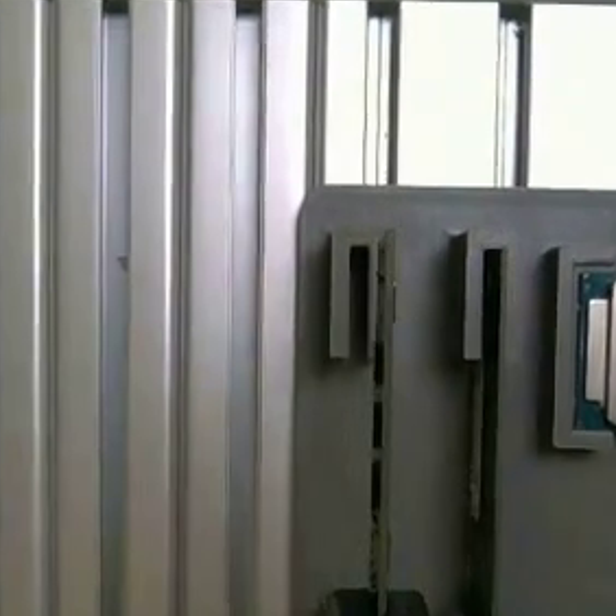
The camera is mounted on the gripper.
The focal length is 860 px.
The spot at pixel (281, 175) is 0 millimetres above the table.
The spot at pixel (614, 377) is 17 millimetres above the table.
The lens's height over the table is 260 millimetres.
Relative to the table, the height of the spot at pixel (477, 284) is 27 millimetres.
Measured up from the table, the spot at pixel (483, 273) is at 25 millimetres.
